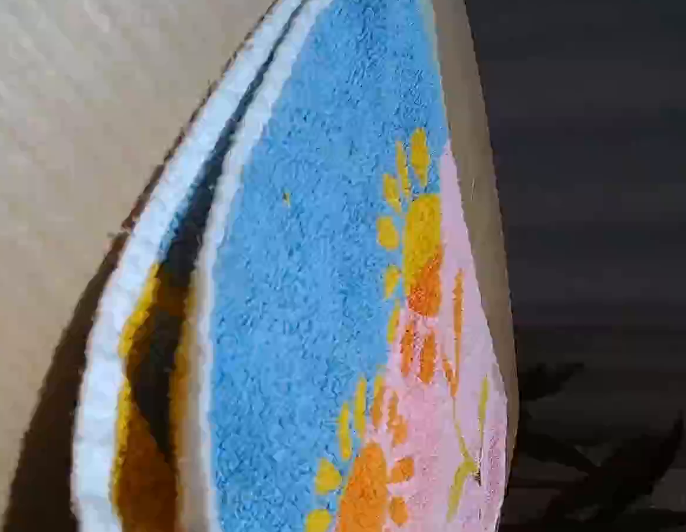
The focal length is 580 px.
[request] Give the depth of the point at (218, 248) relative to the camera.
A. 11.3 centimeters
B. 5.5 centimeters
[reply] A. 11.3 centimeters
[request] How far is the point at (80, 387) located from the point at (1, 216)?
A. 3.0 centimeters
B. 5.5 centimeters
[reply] A. 3.0 centimeters
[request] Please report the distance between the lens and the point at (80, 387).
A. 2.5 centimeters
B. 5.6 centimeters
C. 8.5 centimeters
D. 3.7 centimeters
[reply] C. 8.5 centimeters
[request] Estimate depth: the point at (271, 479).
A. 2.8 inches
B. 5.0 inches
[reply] B. 5.0 inches
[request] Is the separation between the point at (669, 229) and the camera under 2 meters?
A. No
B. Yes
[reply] B. Yes
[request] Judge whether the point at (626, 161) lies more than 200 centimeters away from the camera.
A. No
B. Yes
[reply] A. No
